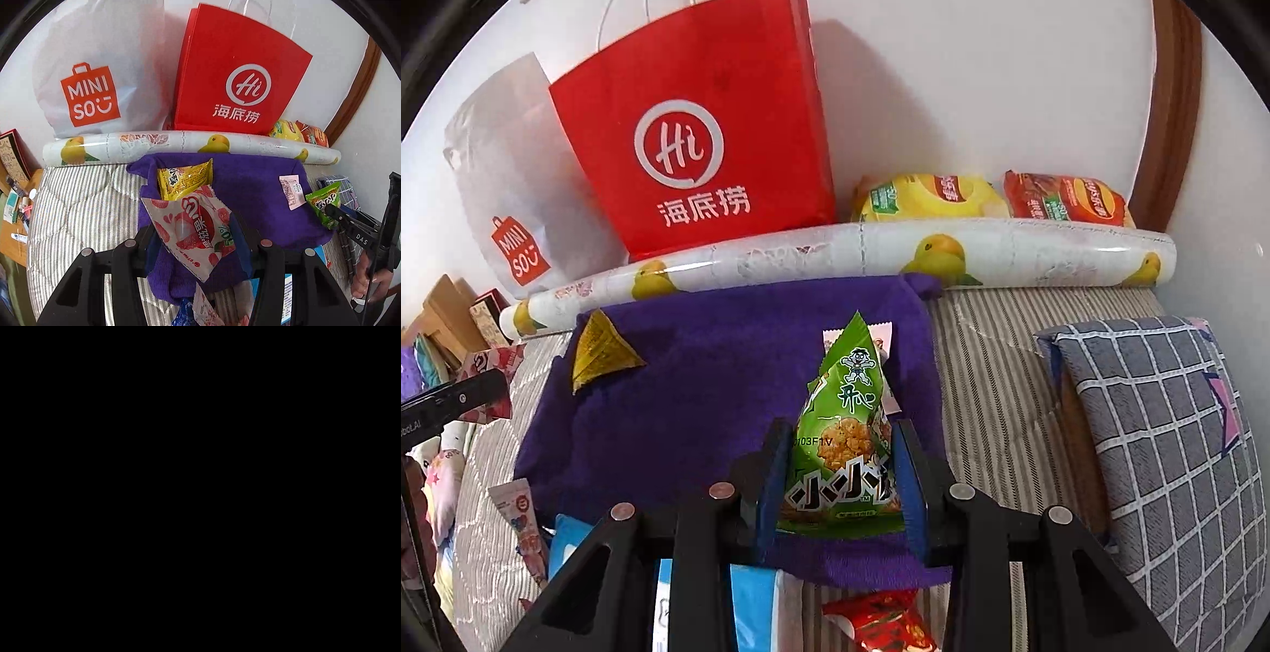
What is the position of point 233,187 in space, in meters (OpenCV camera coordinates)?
(0.065, 0.023, 0.277)

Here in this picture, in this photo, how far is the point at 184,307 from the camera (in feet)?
0.416

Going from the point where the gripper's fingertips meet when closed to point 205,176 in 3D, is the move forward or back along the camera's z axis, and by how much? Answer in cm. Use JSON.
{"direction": "forward", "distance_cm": 8.1}

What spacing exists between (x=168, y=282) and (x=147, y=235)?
0.096m

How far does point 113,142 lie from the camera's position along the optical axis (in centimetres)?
20.9

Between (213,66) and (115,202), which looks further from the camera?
(115,202)

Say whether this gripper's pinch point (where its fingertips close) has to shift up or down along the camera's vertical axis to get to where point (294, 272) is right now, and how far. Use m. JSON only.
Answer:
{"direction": "down", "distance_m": 0.018}

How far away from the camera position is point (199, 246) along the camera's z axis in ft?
0.338

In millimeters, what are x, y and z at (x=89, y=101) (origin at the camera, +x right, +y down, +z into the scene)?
(-160, -107, 166)

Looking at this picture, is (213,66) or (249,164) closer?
(213,66)

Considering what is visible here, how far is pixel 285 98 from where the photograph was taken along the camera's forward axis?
246 millimetres

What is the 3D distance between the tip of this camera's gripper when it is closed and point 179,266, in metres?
0.085

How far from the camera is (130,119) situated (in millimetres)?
212

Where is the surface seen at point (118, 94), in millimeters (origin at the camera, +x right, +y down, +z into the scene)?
(-111, -112, 173)

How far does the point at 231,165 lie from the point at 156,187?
0.480ft

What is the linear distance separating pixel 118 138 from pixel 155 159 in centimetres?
6.9

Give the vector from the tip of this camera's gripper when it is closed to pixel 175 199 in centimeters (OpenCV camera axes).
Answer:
(-3.1, -0.1, 7.6)

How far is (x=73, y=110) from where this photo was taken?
165 mm

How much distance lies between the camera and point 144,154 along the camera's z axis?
233 mm

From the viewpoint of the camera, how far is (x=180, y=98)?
0.233m

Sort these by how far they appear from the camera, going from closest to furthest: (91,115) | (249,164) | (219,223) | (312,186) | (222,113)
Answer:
(219,223), (91,115), (222,113), (249,164), (312,186)

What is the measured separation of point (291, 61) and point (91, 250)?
0.344m

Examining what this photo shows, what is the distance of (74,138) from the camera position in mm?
191

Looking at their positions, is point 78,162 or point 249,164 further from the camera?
point 249,164

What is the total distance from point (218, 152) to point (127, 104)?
17.0cm

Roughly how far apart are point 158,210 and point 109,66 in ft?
0.602

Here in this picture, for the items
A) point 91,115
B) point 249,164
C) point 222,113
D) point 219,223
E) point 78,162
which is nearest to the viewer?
point 219,223
